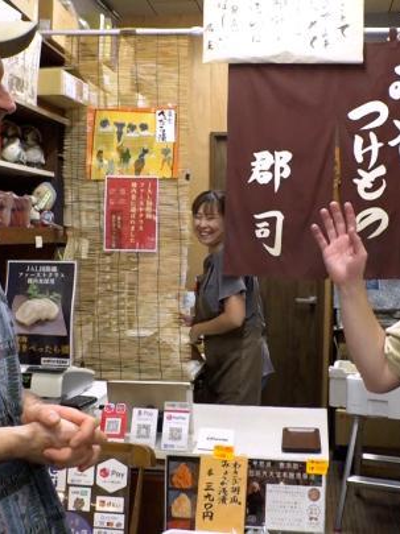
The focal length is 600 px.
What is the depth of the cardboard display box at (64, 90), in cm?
290.0
